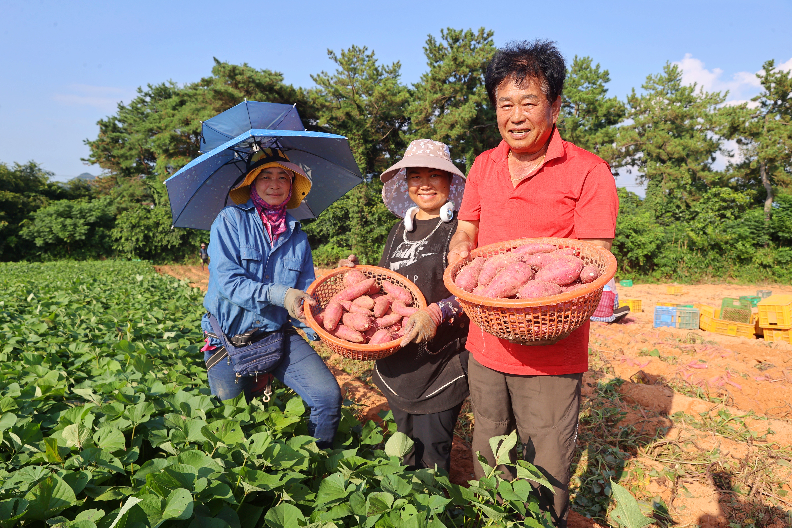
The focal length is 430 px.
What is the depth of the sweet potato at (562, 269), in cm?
152.1
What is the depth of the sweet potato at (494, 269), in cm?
169.5
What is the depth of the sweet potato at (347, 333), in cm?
205.9
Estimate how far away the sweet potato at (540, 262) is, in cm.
164.4
